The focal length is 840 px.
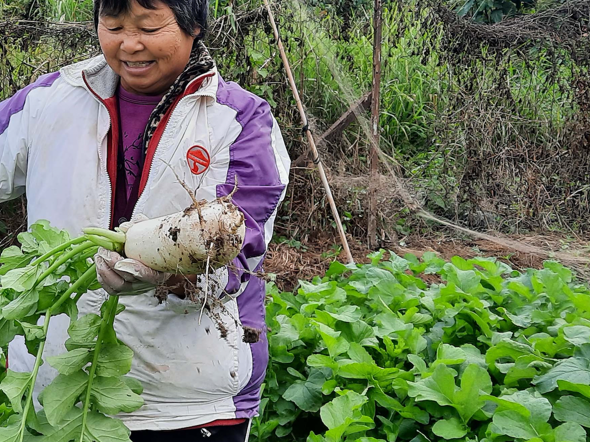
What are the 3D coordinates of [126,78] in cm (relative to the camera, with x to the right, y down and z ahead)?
(-37, -31, 181)

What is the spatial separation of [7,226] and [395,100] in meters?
3.60

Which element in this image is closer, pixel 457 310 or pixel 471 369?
pixel 471 369

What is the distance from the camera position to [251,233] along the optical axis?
1.75 metres

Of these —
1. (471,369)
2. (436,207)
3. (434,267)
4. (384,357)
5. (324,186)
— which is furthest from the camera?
(436,207)

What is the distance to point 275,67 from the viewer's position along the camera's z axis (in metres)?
5.69

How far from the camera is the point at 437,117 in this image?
7.25m

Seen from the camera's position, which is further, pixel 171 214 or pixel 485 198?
pixel 485 198

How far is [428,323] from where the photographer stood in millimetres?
3202

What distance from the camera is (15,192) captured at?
6.43ft

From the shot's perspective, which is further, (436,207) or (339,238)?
(436,207)

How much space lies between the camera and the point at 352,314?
300cm

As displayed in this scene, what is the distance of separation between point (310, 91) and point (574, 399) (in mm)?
3983

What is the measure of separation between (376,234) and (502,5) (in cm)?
932

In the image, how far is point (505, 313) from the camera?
3181 mm

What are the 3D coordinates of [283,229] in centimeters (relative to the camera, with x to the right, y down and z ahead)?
(-9, 6, 580)

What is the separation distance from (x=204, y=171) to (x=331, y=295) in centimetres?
163

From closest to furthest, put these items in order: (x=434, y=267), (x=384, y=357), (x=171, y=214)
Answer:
(x=171, y=214) → (x=384, y=357) → (x=434, y=267)

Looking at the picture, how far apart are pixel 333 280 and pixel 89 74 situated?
195 centimetres

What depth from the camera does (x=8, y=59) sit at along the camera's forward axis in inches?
201

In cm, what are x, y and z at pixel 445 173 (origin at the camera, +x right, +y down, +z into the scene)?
(121, -39, 715)

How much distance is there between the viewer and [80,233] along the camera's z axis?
179 cm

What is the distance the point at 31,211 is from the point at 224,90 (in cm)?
52
